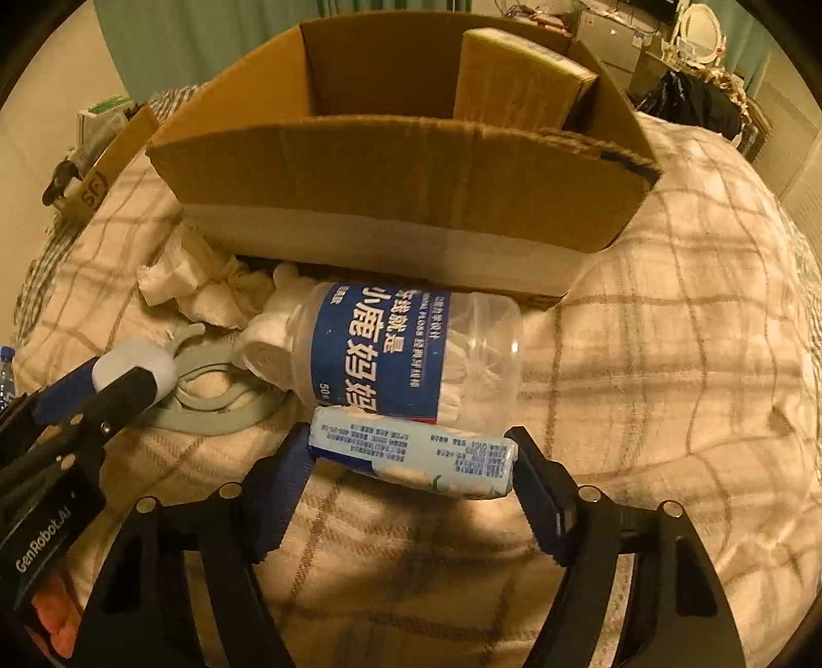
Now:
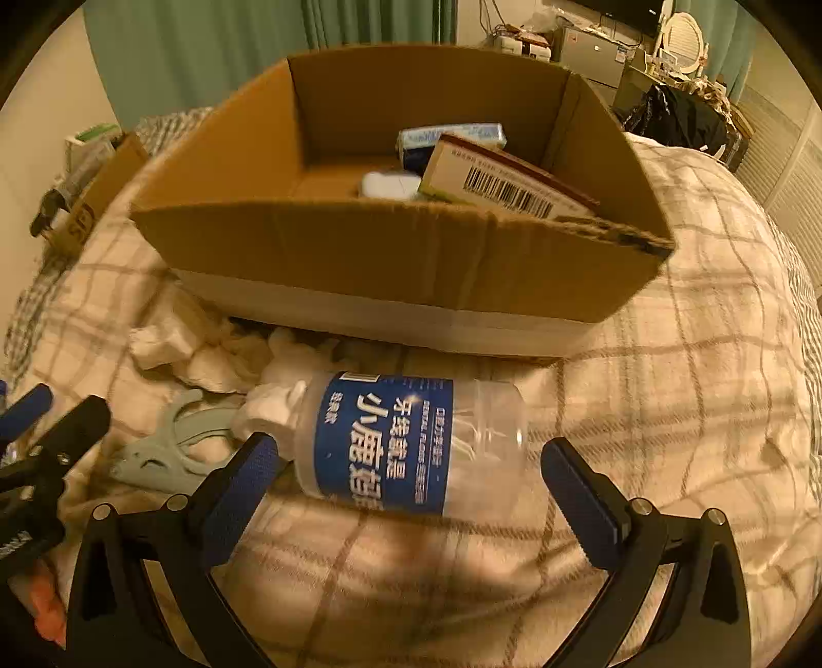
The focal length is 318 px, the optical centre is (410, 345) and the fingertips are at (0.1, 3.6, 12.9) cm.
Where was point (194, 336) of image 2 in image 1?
[201, 270]
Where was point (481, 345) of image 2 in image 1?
[478, 276]
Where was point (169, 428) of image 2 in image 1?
[169, 363]
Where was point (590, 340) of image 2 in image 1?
[588, 286]
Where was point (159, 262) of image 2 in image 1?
[170, 210]
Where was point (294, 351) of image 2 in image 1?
[296, 282]
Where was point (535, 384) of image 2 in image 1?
[533, 326]
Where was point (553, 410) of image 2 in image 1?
[550, 351]
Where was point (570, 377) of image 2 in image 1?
[568, 321]
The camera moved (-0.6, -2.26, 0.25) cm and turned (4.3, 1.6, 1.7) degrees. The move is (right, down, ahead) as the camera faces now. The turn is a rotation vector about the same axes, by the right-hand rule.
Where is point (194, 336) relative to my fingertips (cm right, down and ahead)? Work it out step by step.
Same point in image 1: (201, 270)
Lens distortion: too large to triangulate
Estimated depth ~ 13.8 cm
Right of the camera ~ -11.3 cm
Down from the camera ~ -0.5 cm
From the fingertips = (right, down, depth) - fingertips = (-11.3, -0.5, 13.8) - (0.1, 3.6, 12.9) = (-11.4, -4.1, 0.9) cm
Between the fingers? no
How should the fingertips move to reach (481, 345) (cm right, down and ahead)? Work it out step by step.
Same point in image 1: (478, 276)
Lens distortion: small
Without the rotation = (478, 276) rotated by (-4.3, -1.6, -1.7) degrees = (466, 299)
Shift in y = 299 - 345 = -46 px
Pixels from centre = 299 - 345 = -46 px
Depth = (focal length * move down - pixels from centre * move ahead) / shift = (318 * (-2.26) - (-46) * 0.25) / (-46) = (-718.68 - (-11.5)) / (-46) = -707.18 / (-46) = 15.4 cm
Right of the camera = (x - centre x) * depth / focal length = (481 - 410) * 15.4 / 318 = 3.4 cm
Down from the camera = (y - centre y) * depth / focal length = (345 - 345) * 15.4 / 318 = 0.0 cm
From the fingertips = (right, down, depth) - fingertips = (3.4, 0.0, 15.4) - (0.1, 3.6, 12.9) = (3.3, -3.6, 2.5) cm
Between the fingers? no
